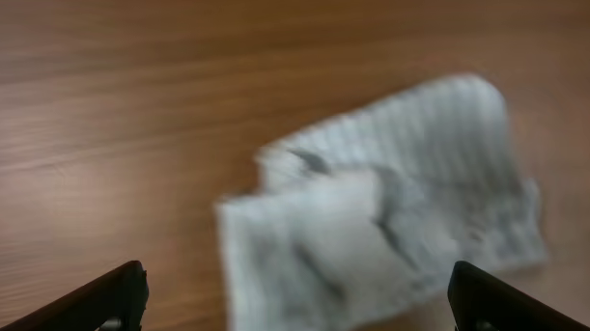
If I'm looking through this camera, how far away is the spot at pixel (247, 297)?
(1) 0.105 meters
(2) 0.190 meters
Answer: 2
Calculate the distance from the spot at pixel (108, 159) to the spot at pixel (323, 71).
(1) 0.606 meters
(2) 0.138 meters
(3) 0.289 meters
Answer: 2
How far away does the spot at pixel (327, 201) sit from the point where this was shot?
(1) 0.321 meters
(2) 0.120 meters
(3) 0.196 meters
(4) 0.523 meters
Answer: 3
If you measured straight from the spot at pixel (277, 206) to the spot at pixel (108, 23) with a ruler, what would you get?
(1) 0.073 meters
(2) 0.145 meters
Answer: 2
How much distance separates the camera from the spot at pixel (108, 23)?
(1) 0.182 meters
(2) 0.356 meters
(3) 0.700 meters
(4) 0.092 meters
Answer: 1
